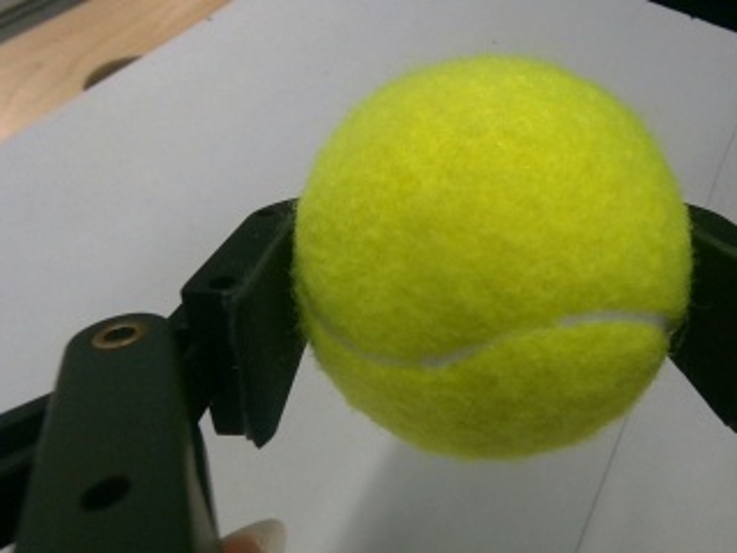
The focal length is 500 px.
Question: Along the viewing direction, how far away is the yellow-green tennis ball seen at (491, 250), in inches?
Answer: 2.7

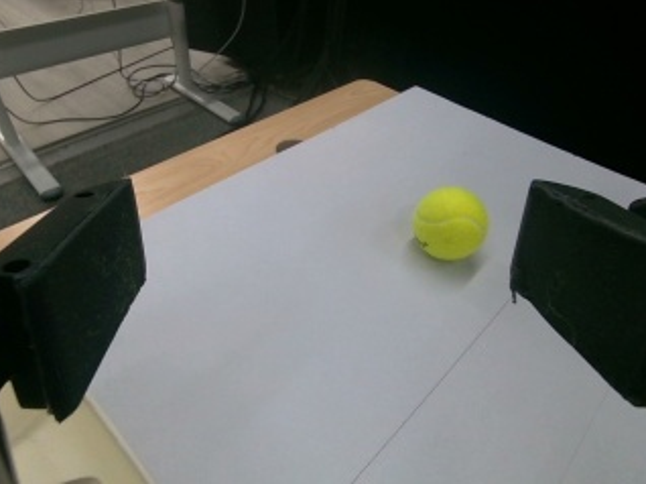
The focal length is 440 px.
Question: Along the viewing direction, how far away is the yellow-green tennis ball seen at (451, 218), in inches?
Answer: 14.8

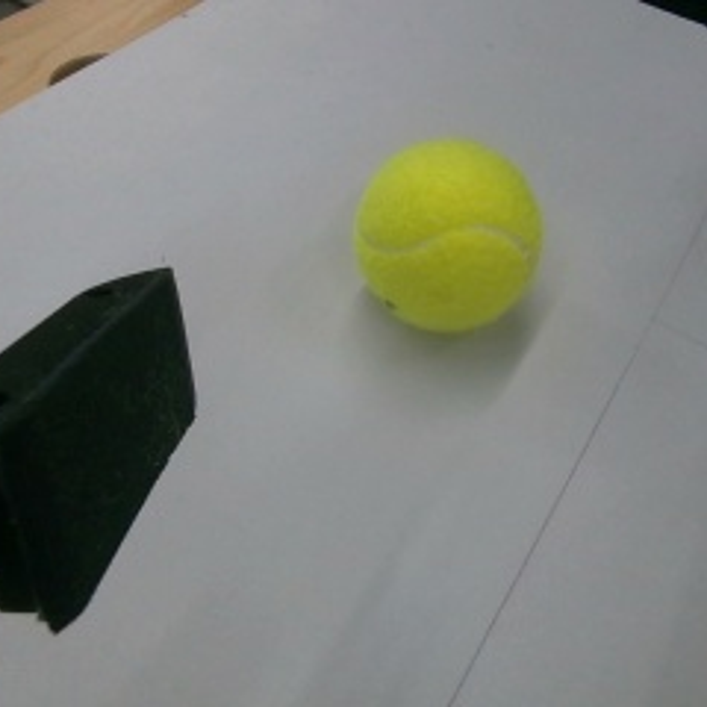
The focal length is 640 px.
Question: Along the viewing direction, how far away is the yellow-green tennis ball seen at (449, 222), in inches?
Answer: 7.8

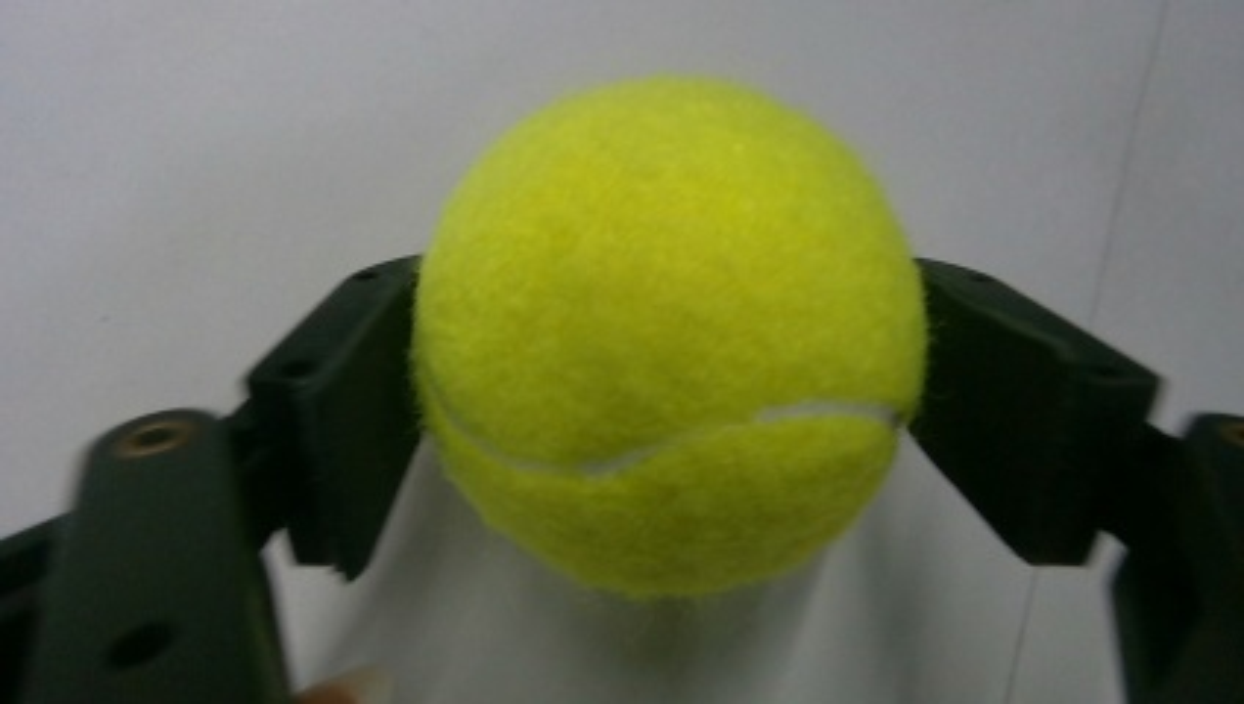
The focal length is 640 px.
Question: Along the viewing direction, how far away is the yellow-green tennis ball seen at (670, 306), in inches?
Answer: 2.2

